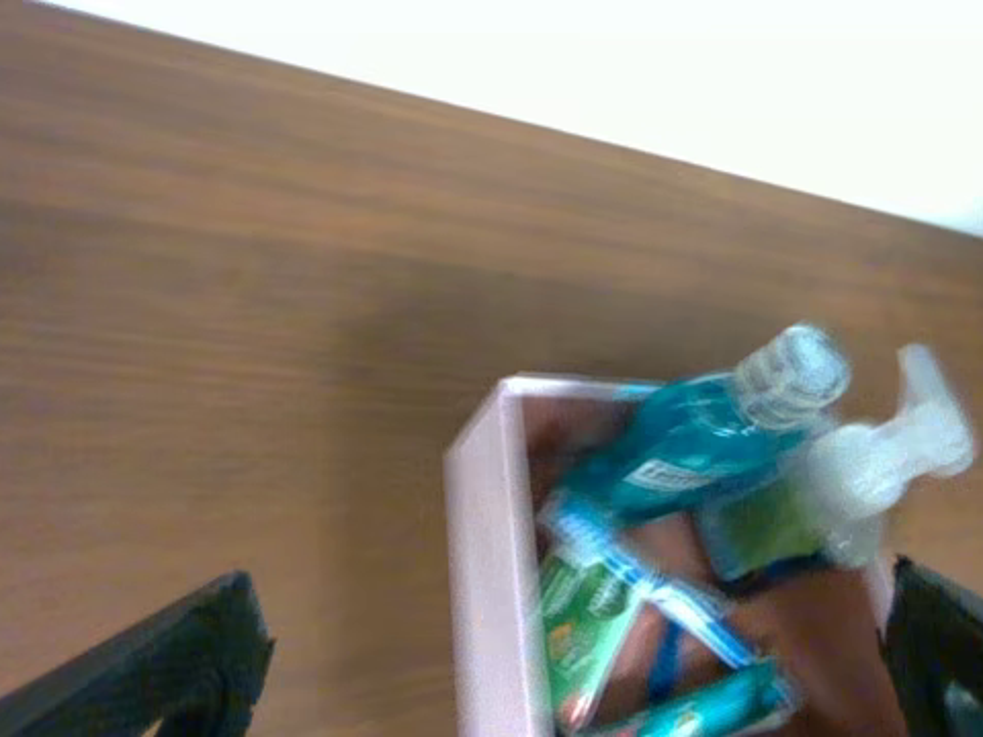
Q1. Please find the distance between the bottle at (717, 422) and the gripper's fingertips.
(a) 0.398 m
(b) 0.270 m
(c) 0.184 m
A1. c

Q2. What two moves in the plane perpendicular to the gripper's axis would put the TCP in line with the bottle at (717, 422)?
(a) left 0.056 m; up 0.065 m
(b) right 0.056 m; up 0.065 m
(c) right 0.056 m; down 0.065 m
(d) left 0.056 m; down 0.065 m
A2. c

